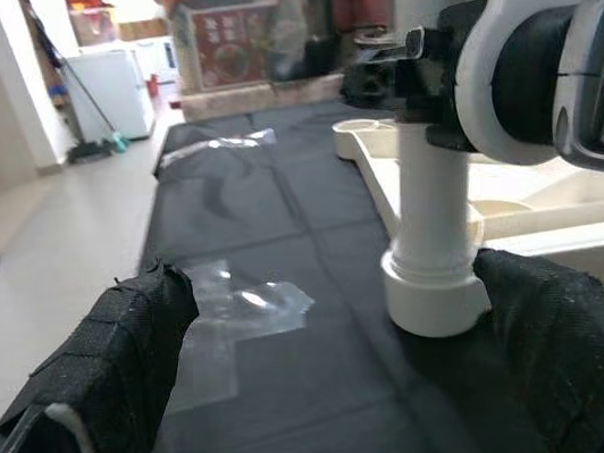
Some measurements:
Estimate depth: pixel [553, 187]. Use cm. It's 37.8 cm away.
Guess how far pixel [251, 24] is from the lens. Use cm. About 116.1 cm.
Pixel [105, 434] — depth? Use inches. Pixel [105, 434] sits about 2.6 in away.
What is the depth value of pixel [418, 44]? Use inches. It's 7.2 in away.
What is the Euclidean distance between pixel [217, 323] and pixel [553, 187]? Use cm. My estimate is 28.8 cm.
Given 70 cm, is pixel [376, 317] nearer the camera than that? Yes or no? yes
